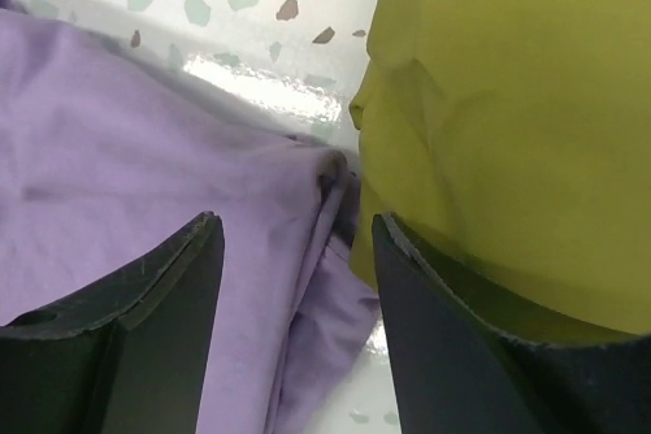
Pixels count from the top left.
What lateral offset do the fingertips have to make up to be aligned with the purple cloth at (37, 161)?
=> 12.5 centimeters left.
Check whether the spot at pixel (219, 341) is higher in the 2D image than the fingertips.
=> No.
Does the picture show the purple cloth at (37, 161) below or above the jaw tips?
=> Above.
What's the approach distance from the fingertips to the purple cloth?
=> About 7.5 centimeters.
